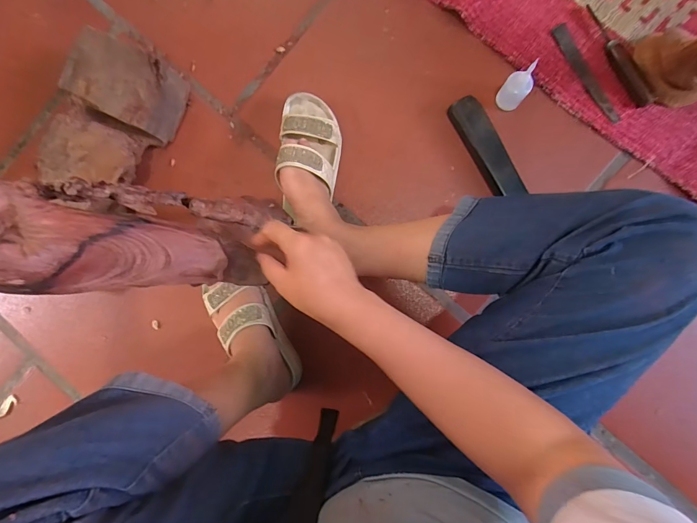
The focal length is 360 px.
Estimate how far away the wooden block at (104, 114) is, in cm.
53.9
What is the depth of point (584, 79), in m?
0.522
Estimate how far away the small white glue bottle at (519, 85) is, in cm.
50.3
